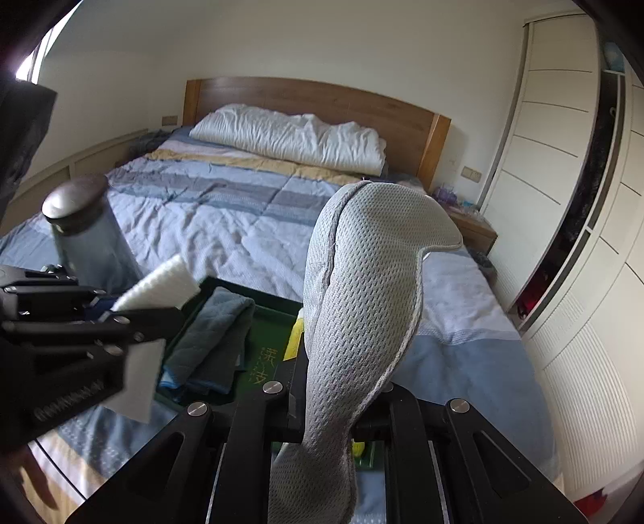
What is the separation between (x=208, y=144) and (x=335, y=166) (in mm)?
687

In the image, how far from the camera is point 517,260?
107.6 centimetres

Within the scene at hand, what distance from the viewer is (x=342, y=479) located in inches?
2.46

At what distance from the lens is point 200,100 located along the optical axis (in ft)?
3.992

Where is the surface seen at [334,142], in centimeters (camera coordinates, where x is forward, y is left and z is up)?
(105.0, -5.4, 62.4)

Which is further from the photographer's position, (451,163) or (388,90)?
(451,163)

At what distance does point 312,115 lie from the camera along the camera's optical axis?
114.9 centimetres

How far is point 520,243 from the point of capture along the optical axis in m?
1.061

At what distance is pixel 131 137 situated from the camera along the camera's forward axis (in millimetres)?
1192

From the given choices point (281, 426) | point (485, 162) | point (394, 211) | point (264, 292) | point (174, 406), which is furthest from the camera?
point (485, 162)

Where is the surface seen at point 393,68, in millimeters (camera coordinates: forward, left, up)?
(1070, -432, 1255)

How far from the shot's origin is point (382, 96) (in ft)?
3.843

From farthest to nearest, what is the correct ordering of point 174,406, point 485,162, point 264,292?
point 485,162 > point 264,292 > point 174,406

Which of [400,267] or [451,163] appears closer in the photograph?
[400,267]

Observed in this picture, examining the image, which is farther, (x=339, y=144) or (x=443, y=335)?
(x=339, y=144)

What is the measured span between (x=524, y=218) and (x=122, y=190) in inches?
74.98

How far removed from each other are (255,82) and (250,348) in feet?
5.217

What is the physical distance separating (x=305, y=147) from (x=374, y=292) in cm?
114.7

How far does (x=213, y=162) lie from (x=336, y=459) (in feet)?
3.839

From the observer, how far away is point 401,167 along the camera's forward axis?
1427 millimetres

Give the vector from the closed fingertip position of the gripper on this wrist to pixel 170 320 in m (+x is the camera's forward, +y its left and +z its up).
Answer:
(0.027, 0.113, 0.003)

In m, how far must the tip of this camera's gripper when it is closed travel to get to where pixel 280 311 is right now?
0.255

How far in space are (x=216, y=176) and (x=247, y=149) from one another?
0.375 m

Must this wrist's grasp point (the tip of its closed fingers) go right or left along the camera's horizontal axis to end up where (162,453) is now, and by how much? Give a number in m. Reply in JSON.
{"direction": "left", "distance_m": 0.046}

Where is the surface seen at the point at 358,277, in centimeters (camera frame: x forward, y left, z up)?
(7.7, -1.1, -0.1)

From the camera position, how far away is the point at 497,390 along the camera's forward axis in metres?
0.317

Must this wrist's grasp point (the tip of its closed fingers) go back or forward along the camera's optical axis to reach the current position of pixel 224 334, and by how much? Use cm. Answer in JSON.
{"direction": "forward", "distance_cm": 17.7}
